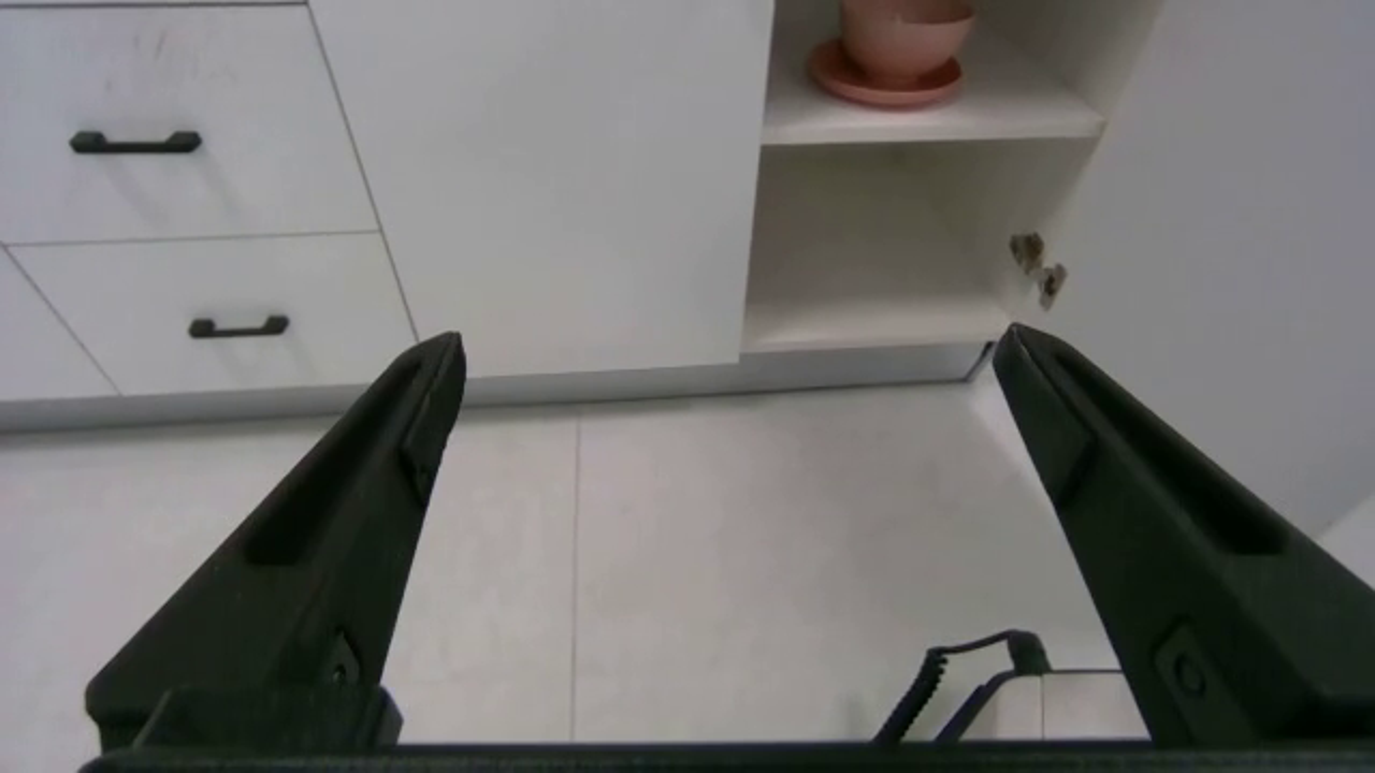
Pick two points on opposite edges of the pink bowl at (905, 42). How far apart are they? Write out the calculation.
Physical size ≈ 12.1 cm
Endpoints: (843, 42), (961, 42)
Apparent size = 961 − 843 = 118 px
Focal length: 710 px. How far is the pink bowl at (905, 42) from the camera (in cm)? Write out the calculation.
Depth = focal length × physical size ÷ apparent size = 710 × 12.1 ÷ 118 = 72.8 cm
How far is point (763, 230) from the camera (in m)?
1.033
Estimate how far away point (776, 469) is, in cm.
90.0
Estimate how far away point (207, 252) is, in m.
0.713
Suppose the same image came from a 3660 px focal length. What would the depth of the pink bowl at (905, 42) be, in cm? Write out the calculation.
Depth = focal length × physical size ÷ apparent size = 3660 × 12.1 ÷ 118 = 375.3 cm
